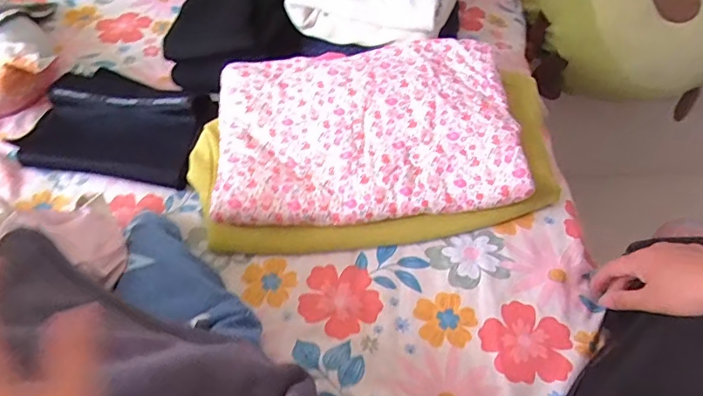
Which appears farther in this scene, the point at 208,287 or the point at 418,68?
the point at 418,68

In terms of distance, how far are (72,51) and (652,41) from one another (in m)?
1.03

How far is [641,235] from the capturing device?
160.5 centimetres

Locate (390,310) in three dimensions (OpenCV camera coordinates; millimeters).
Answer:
(48, 141, 633)

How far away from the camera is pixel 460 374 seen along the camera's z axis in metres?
0.58

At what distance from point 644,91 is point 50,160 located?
1.05 meters

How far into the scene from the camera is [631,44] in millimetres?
854

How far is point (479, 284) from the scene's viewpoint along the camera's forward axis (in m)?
0.64

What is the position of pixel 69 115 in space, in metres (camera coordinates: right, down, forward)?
(-0.438, -0.128, 0.787)

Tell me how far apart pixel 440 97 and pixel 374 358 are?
355mm

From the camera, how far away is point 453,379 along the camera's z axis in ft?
1.91

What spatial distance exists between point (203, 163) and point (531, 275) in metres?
0.47

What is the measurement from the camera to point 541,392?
1.842 ft

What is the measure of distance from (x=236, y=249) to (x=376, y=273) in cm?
18.9

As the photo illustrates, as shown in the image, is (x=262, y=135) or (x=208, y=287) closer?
(x=208, y=287)

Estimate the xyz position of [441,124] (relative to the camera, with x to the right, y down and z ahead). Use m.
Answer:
(0.122, -0.099, 0.683)

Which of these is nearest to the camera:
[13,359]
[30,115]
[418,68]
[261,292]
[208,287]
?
[13,359]

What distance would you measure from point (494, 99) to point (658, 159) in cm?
81.8

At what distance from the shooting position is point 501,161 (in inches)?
25.73

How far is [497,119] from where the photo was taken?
2.212ft

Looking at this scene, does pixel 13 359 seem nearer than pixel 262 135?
Yes

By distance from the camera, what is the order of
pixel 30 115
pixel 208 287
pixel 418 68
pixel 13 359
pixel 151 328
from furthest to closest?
pixel 30 115
pixel 418 68
pixel 208 287
pixel 151 328
pixel 13 359

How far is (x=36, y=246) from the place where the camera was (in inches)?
19.94
